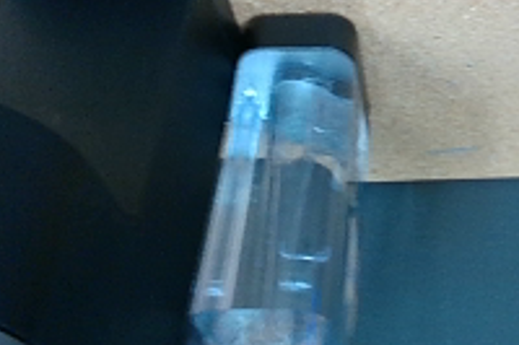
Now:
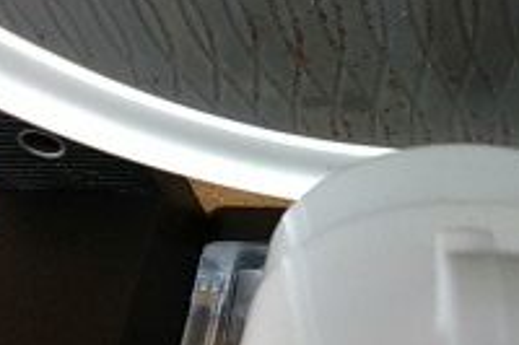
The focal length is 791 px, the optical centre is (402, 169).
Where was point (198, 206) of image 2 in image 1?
[230, 14]
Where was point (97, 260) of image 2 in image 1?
[129, 40]
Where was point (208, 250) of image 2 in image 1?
[246, 59]
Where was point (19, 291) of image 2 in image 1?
[41, 74]
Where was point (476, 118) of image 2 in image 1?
out of view
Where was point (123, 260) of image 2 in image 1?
[159, 39]
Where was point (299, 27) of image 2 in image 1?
out of view
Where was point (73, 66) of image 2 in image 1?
out of view
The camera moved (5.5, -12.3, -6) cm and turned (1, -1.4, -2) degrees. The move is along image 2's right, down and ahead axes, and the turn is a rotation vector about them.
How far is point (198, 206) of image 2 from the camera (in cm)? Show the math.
Match in image 1: (230, 14)
Lens distortion: small
Corrected for the turn = (230, 14) rotated by (-1, 1.4, 2) degrees = (256, 23)
Parallax in y = 23 - 206 = -183 px
Pixels from centre = 23 - 169 = -146 px
Depth = (focal length · move down - pixels from centre · move ahead) / parallax = (791 · (-12.3) - (-146) · (-6)) / (-183) = (-9729.3 - 876) / (-183) = -10605.3 / (-183) = 58.0 cm
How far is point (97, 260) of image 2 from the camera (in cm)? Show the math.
Match in image 1: (129, 40)
Lens distortion: small
Corrected for the turn = (129, 40) rotated by (-1, 1.4, 2) degrees = (156, 46)
Parallax in y = 46 - 260 = -214 px
Pixels from centre = 46 - 169 = -123 px
Depth = (focal length · move down - pixels from centre · move ahead) / parallax = (791 · (-12.3) - (-123) · (-6)) / (-214) = (-9729.3 - 738) / (-214) = -10467.3 / (-214) = 48.9 cm
